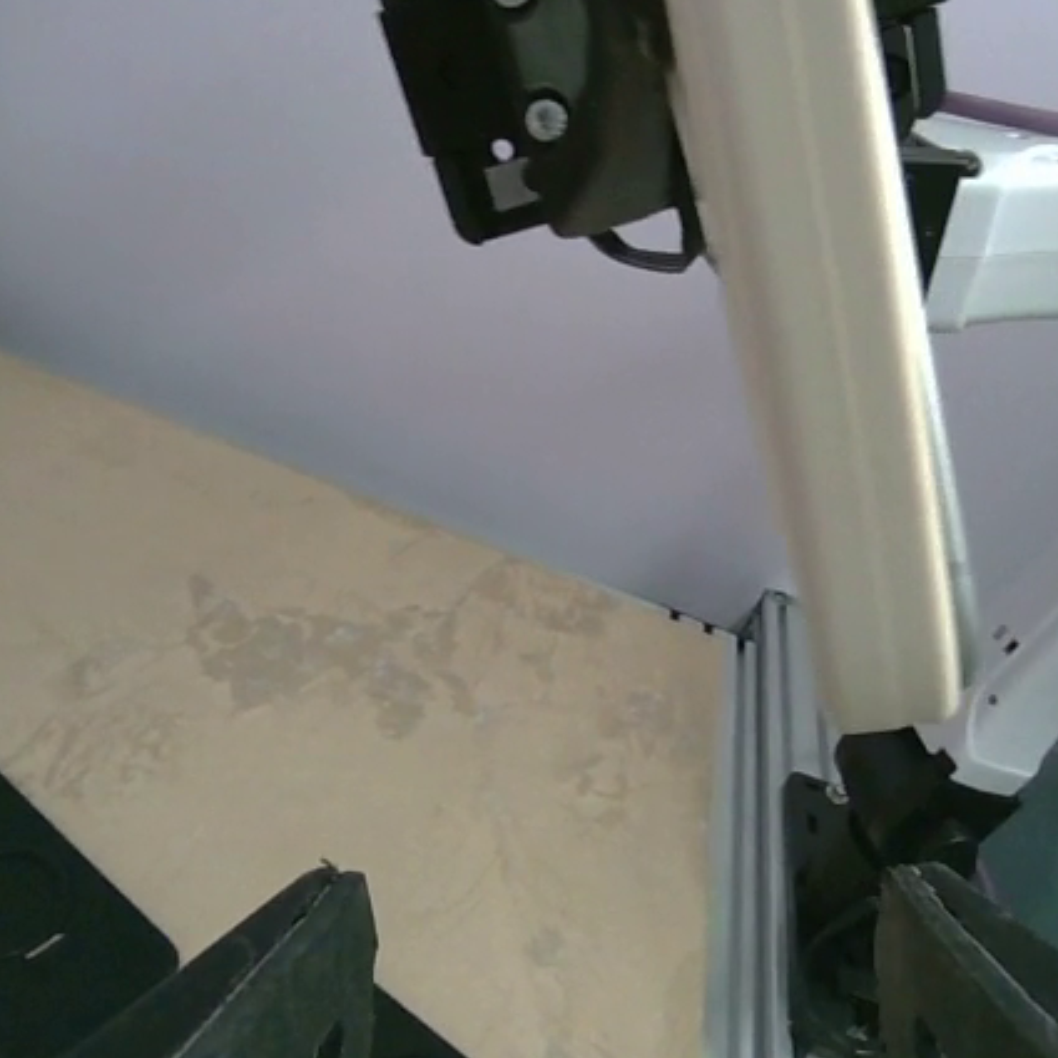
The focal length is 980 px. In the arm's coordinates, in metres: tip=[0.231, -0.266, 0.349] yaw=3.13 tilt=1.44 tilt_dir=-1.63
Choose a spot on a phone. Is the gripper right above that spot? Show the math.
Phone: pixel (18, 942)
Spot straight below the gripper: (624, 922)
Offset right in the image ≈ -0.145 m
Offset up in the image ≈ 0.180 m (measured in the arm's xy plane; from this camera angle, the point appears below the landing spot)
Image right, in the arm's axes = (cos(yaw), sin(yaw)) = (cos(3.13), sin(3.13)) = (-1.000, 0.012)
Image up, in the arm's axes = (-sin(yaw), cos(yaw)) = (-0.012, -1.000)
Move = offset right · image right + offset up · image up = -0.145 · (-1.000, 0.012) + 0.180 · (-0.012, -1.000) = (0.143, -0.182) m
New position = tip + move = (0.231, -0.266) + (0.143, -0.182) = (0.374, -0.448) m
Distance to move = √(0.143² + (-0.182)²) = 0.231 m
Lined up (within 0.02 m)? 0.231 ≥ 0.02, so no
